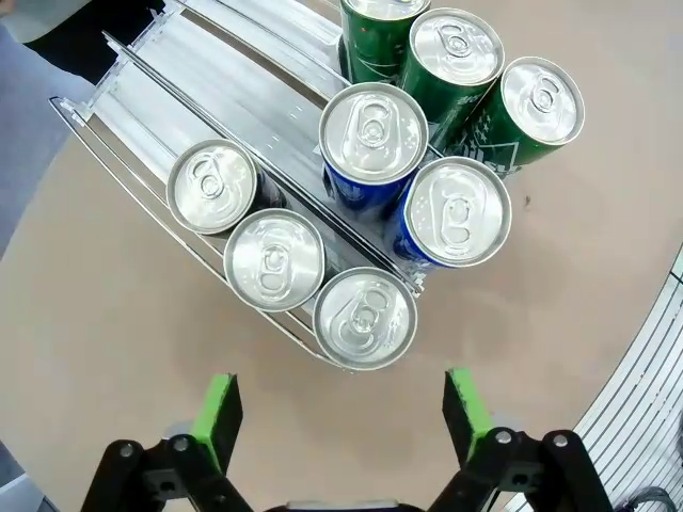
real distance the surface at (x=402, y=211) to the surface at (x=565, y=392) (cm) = 27
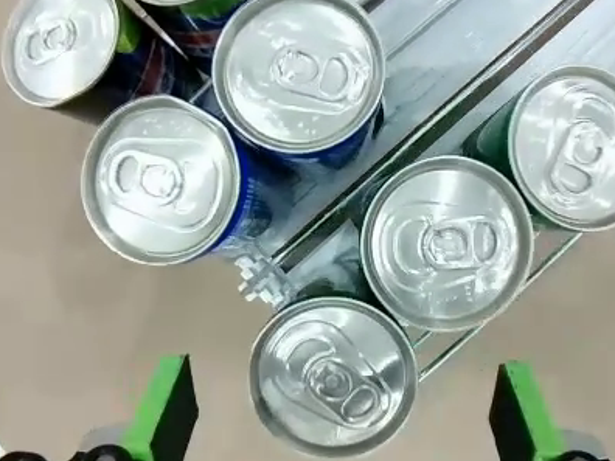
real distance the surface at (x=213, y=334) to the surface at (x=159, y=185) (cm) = 16
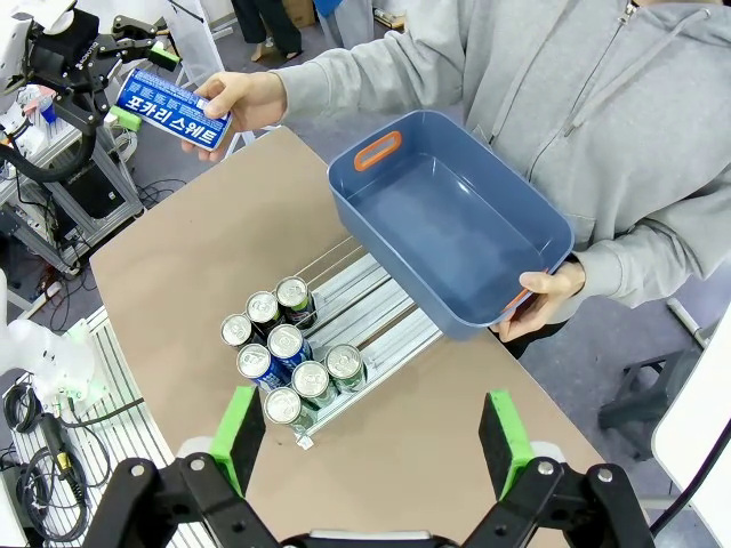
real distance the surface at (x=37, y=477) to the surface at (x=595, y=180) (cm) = 132
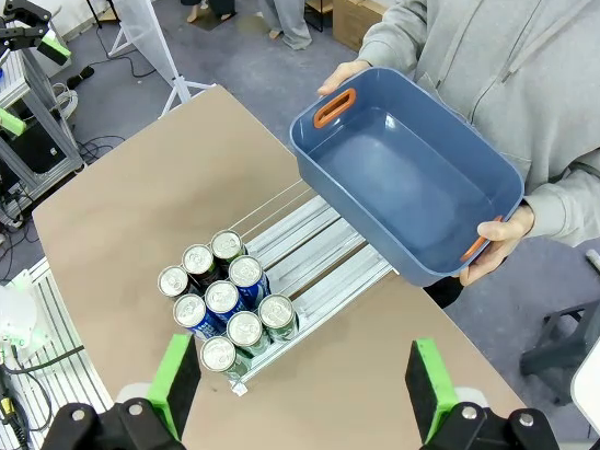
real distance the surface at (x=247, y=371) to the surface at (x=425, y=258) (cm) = 36
